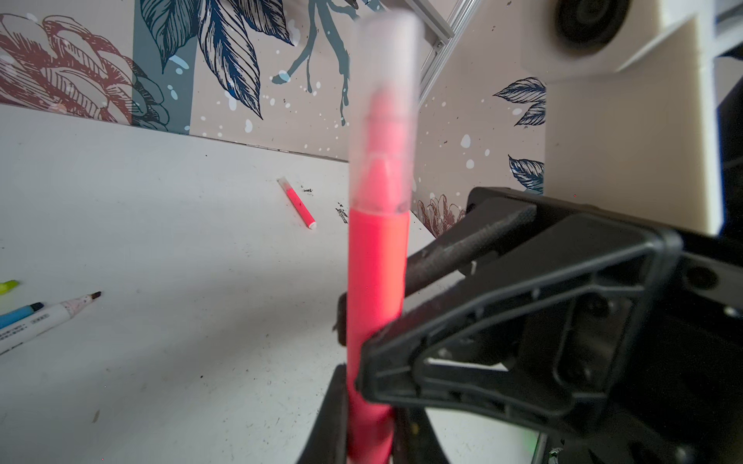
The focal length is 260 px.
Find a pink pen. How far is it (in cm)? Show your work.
Position in the image: (383, 255)
Opposite edges: (349, 235), (407, 238)
Size in the image = √((407 − 349)² + (238 − 235)²) = 58 px
Actual size ≈ 1.4 cm
Depth = focal length × actual size / size in the image = 260 × 1.4 / 58 = 6.3 cm
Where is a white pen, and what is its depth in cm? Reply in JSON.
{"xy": [65, 311], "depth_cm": 22.3}
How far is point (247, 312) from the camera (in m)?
0.31
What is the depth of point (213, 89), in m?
0.52
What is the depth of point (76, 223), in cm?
28.3
